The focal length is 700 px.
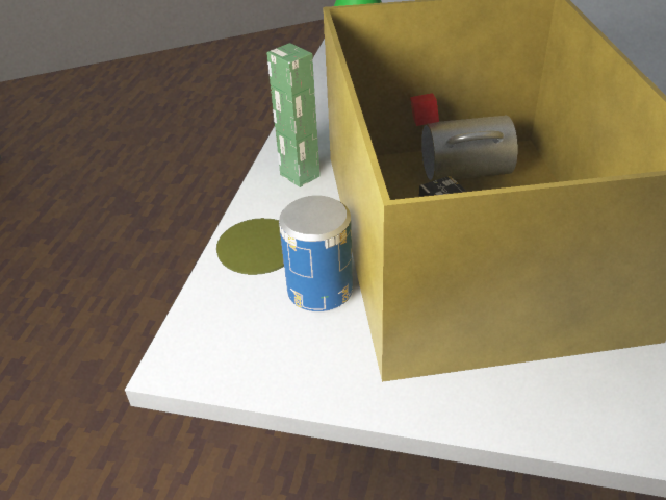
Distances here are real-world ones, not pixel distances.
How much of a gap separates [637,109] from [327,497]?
3.411ft

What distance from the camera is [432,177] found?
93.4 centimetres

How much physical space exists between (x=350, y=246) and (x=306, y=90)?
23.8 centimetres

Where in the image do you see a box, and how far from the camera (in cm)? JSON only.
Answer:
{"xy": [295, 113], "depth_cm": 86.6}

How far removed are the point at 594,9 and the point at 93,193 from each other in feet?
5.301

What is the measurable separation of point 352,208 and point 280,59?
0.674ft

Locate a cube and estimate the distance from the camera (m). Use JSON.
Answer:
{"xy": [425, 108], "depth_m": 0.893}

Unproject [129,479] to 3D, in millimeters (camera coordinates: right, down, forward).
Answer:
(-430, 486, 1494)

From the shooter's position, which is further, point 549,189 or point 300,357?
point 300,357

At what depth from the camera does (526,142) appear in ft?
3.278

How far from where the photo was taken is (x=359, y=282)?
0.790 m

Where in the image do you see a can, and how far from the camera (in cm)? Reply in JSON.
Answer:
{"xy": [316, 252], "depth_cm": 70.2}

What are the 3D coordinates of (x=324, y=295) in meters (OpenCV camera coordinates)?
(-0.009, 0.048, 0.742)

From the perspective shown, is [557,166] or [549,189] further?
[557,166]

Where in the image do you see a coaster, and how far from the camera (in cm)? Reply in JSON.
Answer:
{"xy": [252, 247], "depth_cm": 84.4}

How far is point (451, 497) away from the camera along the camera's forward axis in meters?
1.426

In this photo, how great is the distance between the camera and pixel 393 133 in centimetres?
96.7

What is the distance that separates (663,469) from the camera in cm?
60.2

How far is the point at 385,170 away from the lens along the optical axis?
95.8 centimetres

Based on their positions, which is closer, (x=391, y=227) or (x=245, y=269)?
(x=391, y=227)

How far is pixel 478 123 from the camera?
0.895 meters
